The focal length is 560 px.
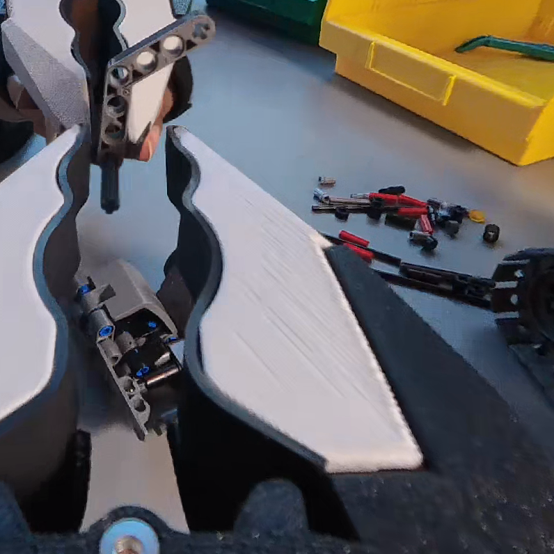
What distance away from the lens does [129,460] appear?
209mm

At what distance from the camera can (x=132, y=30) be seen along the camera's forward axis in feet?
0.58

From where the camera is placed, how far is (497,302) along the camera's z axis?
294 mm

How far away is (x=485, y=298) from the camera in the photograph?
1.007ft

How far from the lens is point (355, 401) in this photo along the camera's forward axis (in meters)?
0.08

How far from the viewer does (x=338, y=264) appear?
0.10 m

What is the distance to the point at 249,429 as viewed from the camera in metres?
0.07

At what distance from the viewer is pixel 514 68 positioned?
1.869ft

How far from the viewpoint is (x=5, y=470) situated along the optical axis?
0.216ft
